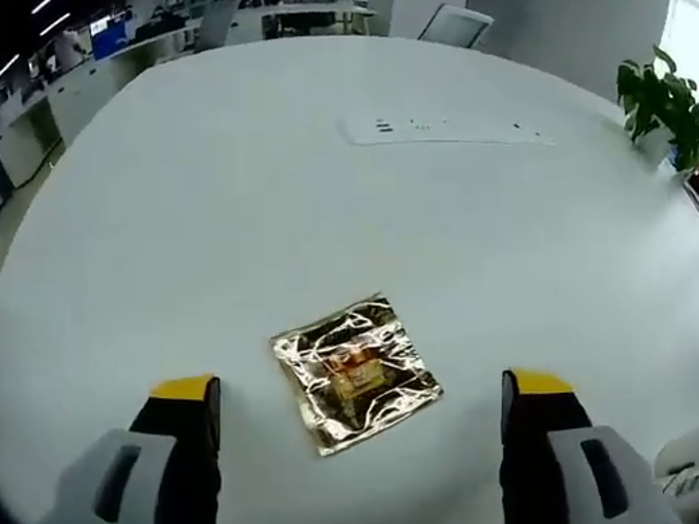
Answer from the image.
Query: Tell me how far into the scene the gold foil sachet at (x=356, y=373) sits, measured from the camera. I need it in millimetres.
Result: 135 millimetres.
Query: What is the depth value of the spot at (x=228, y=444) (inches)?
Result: Roughly 4.3 inches from the viewpoint.
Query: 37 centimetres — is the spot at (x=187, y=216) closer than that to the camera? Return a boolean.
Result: true
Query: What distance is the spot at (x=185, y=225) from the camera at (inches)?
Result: I'd estimate 7.3 inches.
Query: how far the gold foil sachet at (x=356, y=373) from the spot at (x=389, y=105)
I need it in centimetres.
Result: 30.8 centimetres
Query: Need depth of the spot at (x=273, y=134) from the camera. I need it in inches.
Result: The camera is 10.1 inches from the spot at (x=273, y=134).
